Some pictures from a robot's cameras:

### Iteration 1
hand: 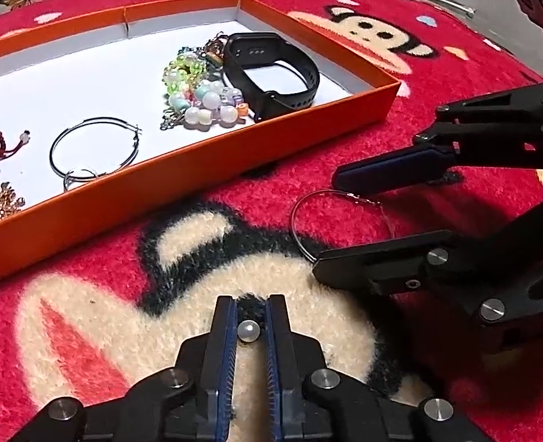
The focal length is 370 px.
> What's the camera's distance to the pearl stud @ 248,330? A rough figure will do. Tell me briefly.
Maybe 126 mm.
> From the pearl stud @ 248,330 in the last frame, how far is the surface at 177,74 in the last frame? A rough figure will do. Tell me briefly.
Looks like 159 mm.
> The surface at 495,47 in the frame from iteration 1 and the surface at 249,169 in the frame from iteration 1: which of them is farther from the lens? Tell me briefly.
Farther: the surface at 495,47 in the frame from iteration 1

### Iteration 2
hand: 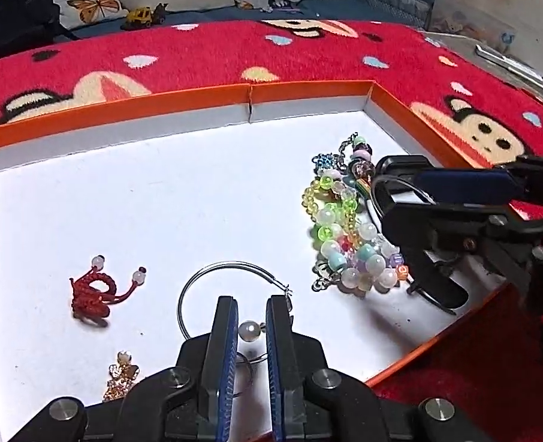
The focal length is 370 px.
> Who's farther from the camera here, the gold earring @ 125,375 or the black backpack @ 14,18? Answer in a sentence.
The black backpack is the more distant one.
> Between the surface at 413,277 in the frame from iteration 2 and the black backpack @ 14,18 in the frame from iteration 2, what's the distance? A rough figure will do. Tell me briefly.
Somewhere around 1402 mm.
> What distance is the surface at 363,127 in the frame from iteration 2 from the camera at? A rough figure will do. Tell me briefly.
Depth: 281 mm.
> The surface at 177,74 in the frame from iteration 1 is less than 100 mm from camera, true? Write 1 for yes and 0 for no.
0
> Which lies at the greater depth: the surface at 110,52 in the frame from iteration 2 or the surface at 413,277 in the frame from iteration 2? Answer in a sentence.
It would be the surface at 110,52 in the frame from iteration 2.
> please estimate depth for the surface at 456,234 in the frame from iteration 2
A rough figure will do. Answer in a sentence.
The depth is 122 mm.
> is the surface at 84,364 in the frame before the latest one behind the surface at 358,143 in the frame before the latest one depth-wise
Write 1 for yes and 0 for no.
0
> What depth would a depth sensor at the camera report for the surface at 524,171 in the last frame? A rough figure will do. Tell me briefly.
Looks like 157 mm.
